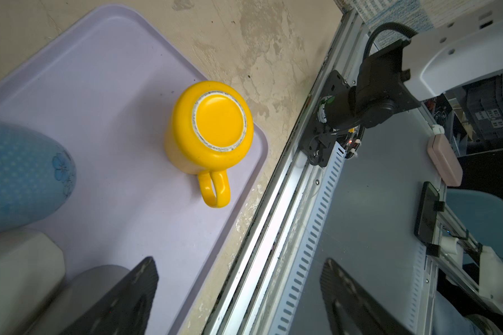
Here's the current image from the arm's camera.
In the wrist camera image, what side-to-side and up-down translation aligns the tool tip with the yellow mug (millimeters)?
28 mm left; 37 mm up

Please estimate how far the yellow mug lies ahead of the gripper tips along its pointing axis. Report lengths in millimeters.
about 92 mm

